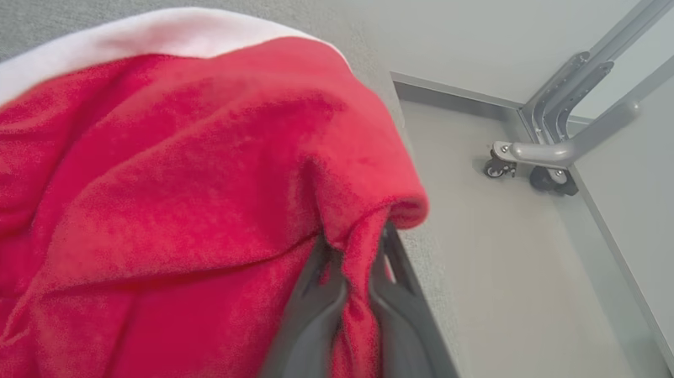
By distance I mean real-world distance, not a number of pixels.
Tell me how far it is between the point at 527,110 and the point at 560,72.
Estimated: 10.7 cm.
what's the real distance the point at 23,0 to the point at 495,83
roughly 80.2 cm
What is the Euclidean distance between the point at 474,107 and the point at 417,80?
18.2 cm or so.
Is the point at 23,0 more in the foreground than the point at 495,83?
Yes.
